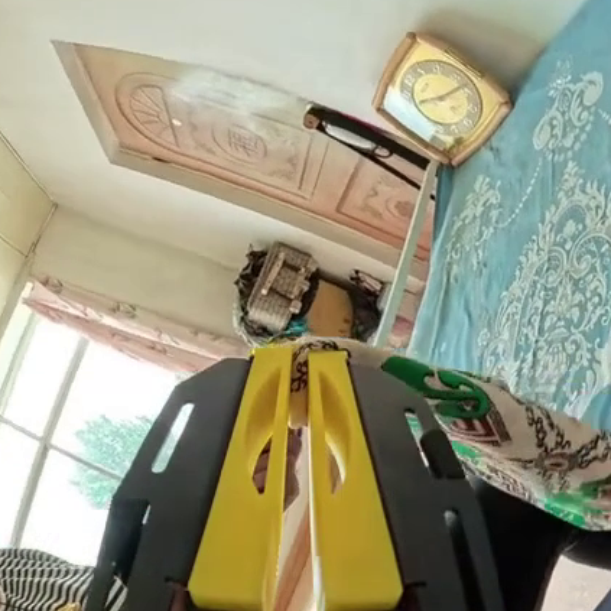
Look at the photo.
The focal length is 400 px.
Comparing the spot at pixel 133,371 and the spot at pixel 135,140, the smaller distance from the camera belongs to the spot at pixel 135,140.
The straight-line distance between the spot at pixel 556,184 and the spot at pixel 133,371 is 3.3 m.
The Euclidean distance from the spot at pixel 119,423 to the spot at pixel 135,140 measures 2.3 m.
